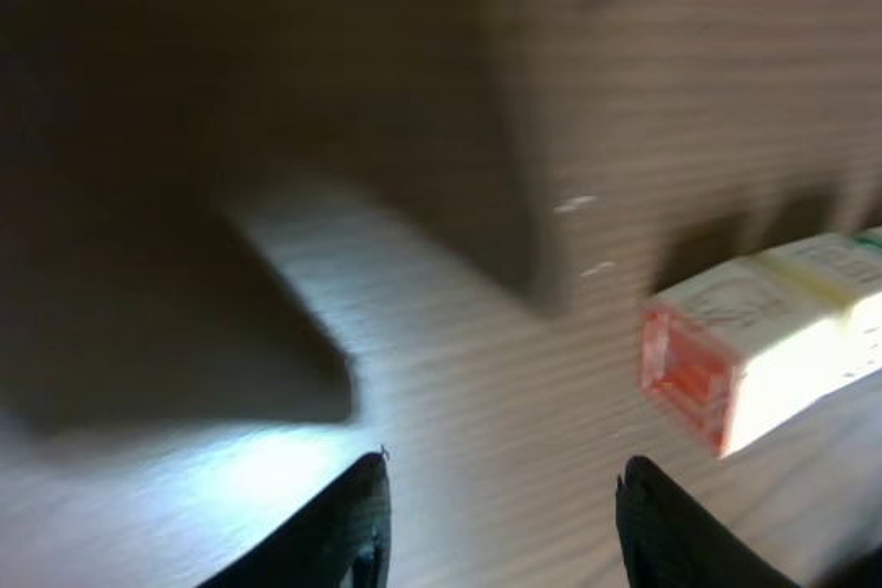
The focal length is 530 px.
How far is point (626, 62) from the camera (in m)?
0.095
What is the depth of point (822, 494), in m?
0.276
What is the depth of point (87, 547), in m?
0.087
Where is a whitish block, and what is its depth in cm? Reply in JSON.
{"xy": [742, 340], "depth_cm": 11.1}
